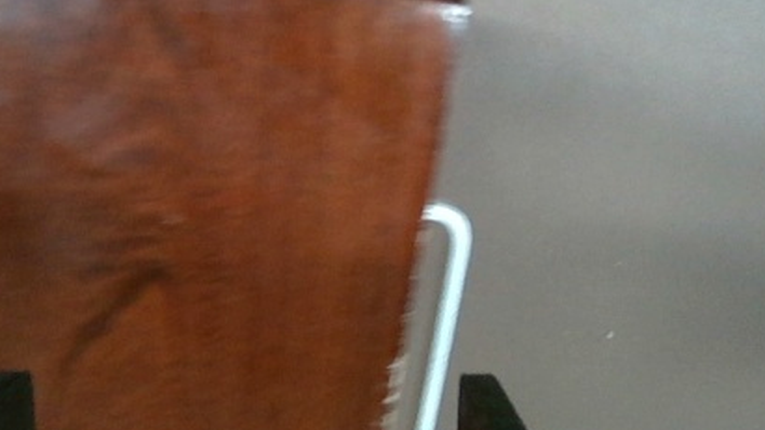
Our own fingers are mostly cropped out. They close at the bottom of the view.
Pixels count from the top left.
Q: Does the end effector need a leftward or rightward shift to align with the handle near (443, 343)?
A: right
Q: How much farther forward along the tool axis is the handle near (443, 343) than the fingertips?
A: about 345 millimetres
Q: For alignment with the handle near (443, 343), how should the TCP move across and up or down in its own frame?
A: right: 120 millimetres, down: 116 millimetres
